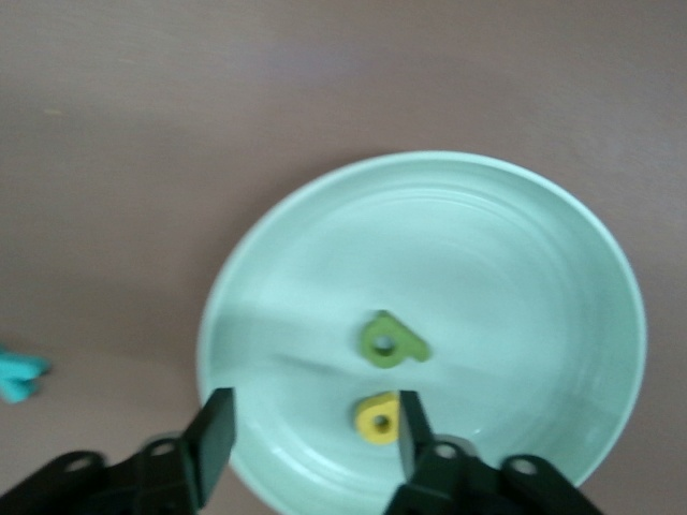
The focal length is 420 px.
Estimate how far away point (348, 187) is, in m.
0.172
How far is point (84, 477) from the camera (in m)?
0.100
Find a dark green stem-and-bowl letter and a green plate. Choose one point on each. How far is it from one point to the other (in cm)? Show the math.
Dark green stem-and-bowl letter: pixel (389, 341), depth ≈ 20.5 cm
Green plate: pixel (515, 248), depth ≈ 19.2 cm
Offset in the image plane ≈ 7.3 cm
Depth offset = 20.5 - 19.2 = 1.3 cm
Distance = √(offset in the image plane² + depth offset²) = √(7.3² + 1.3²) = 7.4 cm
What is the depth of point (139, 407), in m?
0.219
